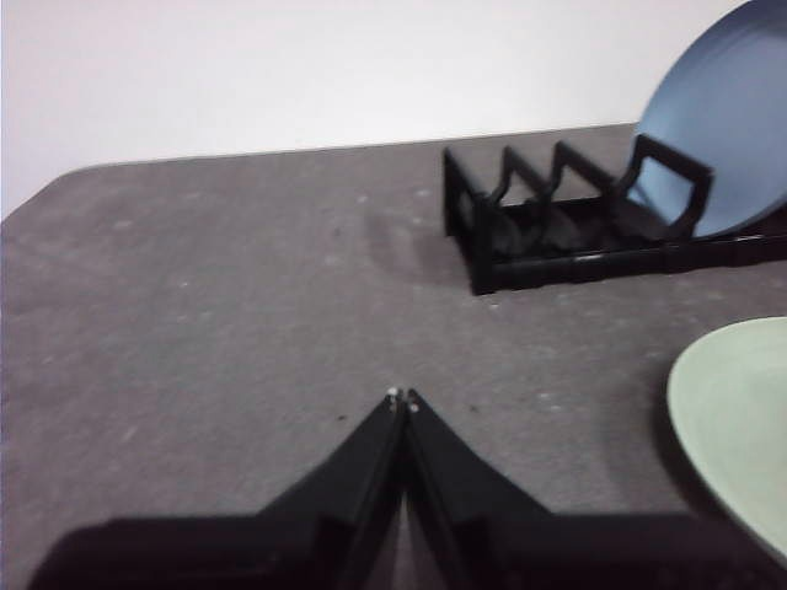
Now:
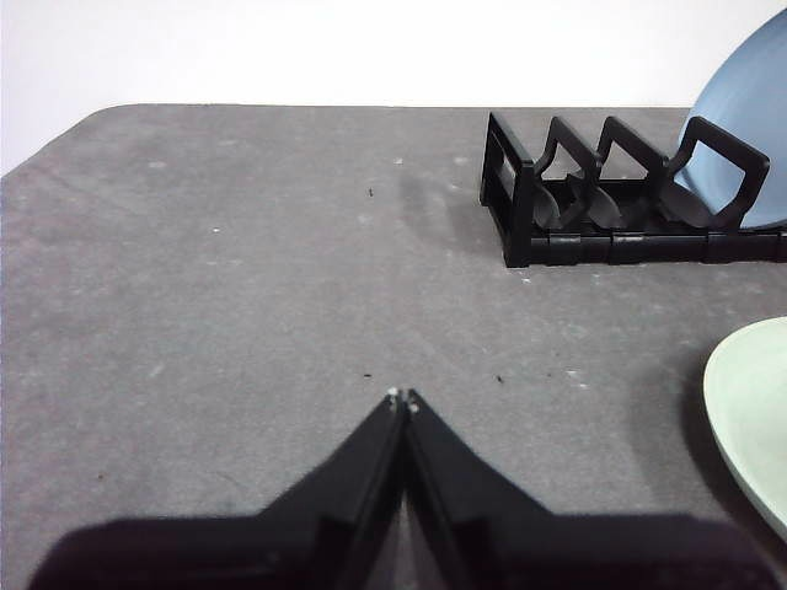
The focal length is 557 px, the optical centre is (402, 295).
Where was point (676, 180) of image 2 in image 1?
[630, 195]
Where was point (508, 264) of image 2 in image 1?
[475, 292]
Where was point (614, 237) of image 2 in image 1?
[573, 257]
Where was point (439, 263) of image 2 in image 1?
[408, 297]
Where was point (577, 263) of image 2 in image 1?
[542, 285]
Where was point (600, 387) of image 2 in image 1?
[572, 407]
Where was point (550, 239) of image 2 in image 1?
[512, 264]
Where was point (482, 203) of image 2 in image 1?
[446, 234]
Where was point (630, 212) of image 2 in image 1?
[586, 231]
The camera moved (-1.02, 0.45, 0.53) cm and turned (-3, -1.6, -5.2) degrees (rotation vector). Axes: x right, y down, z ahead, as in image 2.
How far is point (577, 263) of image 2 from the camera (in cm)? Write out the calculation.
Same point in image 1: (542, 285)
Lens distortion: small
Corrected for the turn = (542, 285) rotated by (3, 1.6, 5.2) degrees = (561, 269)
Parallax in x = 561 − 577 = -16 px
Pixels from centre = 561 − 402 = 159 px
Depth = (focal length × move right − pixels from centre × move ahead) ÷ parallax = (557 × (-1.02) − 159 × 0.53) ÷ (-16) = (-568.14 − 84.27) ÷ (-16) = -652.41 ÷ (-16) = 40.8 cm
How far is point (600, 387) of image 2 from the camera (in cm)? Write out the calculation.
Same point in image 1: (572, 407)
Lens distortion: small
Corrected for the turn = (572, 407) rotated by (3, 1.6, 5.2) degrees = (578, 393)
Parallax in x = 578 − 600 = -22 px
Pixels from centre = 578 − 402 = 176 px
Depth = (focal length × move right − pixels from centre × move ahead) ÷ parallax = (557 × (-1.02) − 176 × 0.53) ÷ (-22) = (-568.14 − 93.28) ÷ (-22) = -661.42 ÷ (-22) = 30.1 cm
